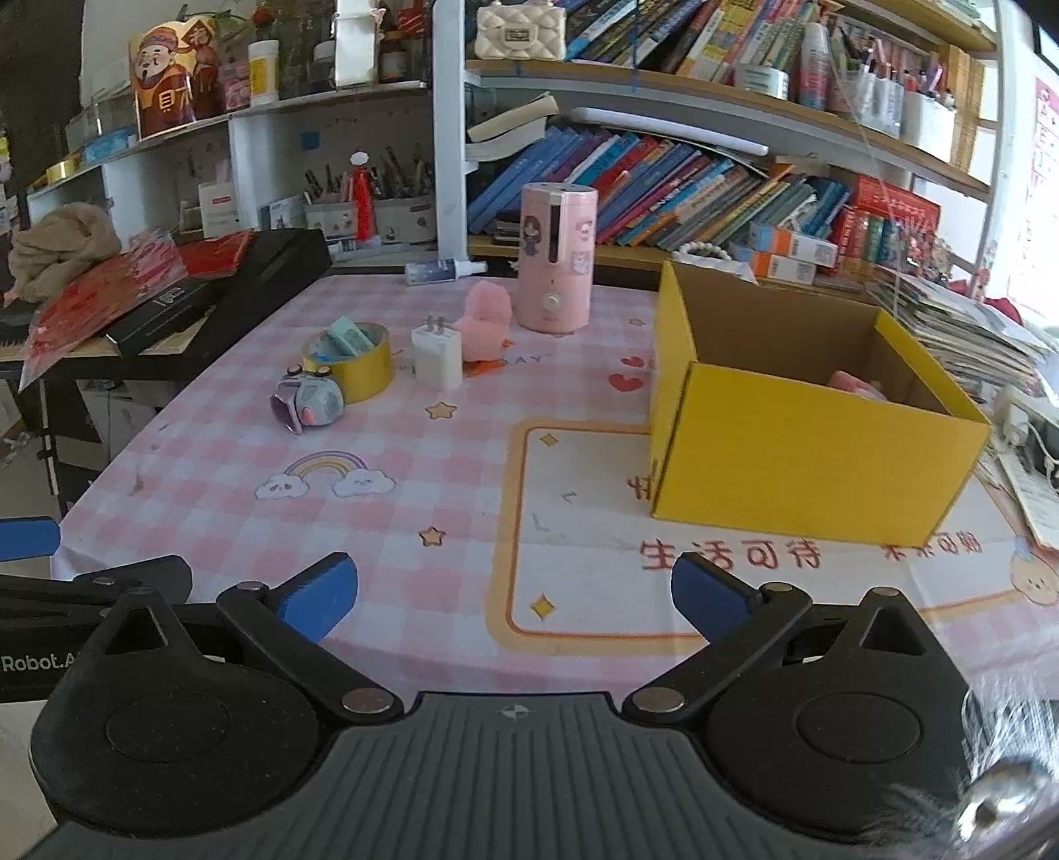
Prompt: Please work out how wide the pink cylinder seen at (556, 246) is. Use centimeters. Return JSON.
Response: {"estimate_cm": 8.1}

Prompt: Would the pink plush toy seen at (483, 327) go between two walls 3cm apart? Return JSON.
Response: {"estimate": false}

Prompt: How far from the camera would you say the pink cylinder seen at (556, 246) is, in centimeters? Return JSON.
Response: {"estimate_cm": 48.6}

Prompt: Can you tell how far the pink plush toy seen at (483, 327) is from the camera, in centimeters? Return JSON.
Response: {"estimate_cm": 44.9}

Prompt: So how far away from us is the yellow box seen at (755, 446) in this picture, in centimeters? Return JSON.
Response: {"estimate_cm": 27.0}

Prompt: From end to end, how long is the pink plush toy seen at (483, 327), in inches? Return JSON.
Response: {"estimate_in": 3.0}

